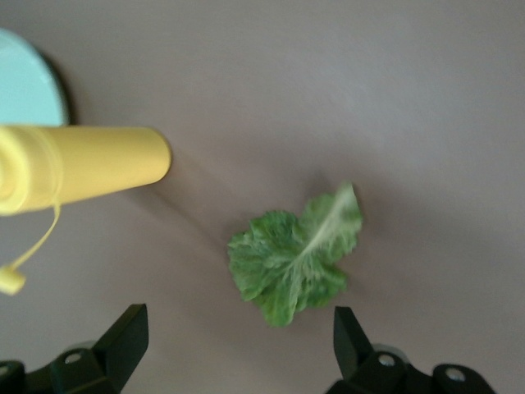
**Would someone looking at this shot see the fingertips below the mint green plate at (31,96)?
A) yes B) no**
A) yes

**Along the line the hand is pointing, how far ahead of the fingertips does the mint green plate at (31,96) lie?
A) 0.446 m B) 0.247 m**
B) 0.247 m

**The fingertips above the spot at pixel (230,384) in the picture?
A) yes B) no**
A) yes

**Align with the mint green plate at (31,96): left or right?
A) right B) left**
B) left

